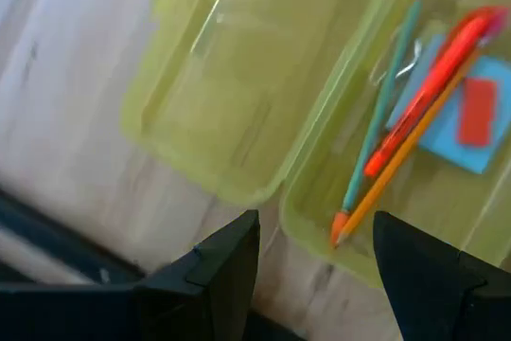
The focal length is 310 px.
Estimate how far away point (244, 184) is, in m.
0.259
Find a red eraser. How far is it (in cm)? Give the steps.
Pixel: (477, 108)
Edge pixels: (473, 146), (482, 78)
Apparent size = sqrt((482 - 473)**2 + (146 - 78)**2) = 69 px
Real size ~ 4.9 cm
Distance from the camera = focal length * real size / apparent size = 310 * 4.9 / 69 = 22.0 cm
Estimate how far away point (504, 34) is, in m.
0.226
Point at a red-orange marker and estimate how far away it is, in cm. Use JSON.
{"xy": [434, 80], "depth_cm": 22.2}
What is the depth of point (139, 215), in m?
0.268
